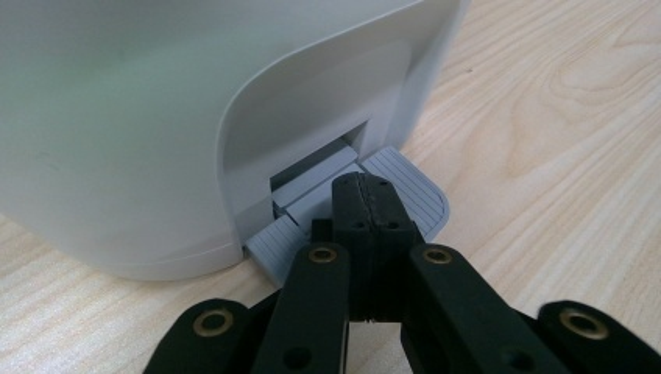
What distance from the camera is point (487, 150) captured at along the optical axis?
15.6cm

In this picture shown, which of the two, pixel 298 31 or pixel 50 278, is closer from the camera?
pixel 298 31

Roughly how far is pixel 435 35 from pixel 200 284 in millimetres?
105

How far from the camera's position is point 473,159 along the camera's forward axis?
0.152m

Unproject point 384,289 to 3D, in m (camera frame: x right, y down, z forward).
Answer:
(0.012, 0.023, 0.078)

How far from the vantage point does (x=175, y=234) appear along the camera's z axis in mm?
81

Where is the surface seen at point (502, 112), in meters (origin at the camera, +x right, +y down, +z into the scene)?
(0.089, -0.038, 0.173)

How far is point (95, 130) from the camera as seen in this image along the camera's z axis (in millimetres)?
51

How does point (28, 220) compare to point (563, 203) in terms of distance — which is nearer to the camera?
point (28, 220)

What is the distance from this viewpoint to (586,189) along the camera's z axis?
0.147m

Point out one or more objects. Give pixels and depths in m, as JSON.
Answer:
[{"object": "grey foot pedal", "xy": [406, 187], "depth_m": 0.125}]

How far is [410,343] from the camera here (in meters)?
0.073

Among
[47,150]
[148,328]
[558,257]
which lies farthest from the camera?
[558,257]

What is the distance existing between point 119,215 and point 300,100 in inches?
1.80

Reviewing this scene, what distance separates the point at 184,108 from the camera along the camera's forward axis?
0.054 metres

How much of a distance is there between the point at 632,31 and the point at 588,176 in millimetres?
167

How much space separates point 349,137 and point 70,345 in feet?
0.357

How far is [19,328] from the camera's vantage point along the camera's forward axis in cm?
9.8
